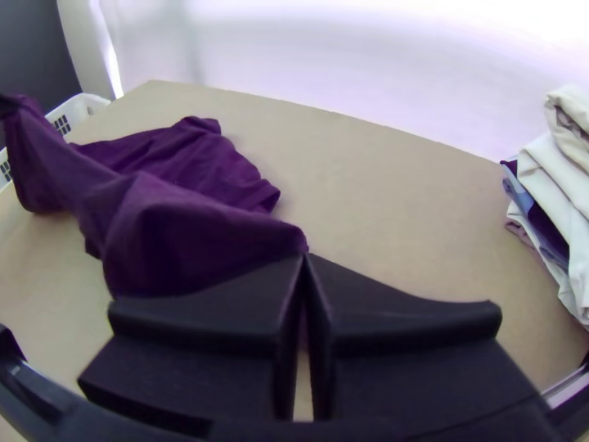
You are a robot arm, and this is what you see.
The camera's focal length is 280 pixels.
Am I right that point <315, 91> is closer to the camera than point <382, 89>, or not?
No.
Point <231, 56> is how far from the camera in centimeters? Leave out the unit.
54.3
Please compare point <351, 210> and point <295, 124> and say which is nearer to the camera.
point <351, 210>
Could you tell me how far apart point <285, 109> and point <231, 56> really are in centimeters? Leave out the unit.
23.2
Has point <285, 109> got more than 35 cm of space between it and the camera?
Yes.
Could you tell me how far apart point <324, 95> and point <382, 89> really are in centimeters? Leave out the unit.
11.6
Check whether the distance from the camera to point <324, 95> exceeds 98 cm.
No.
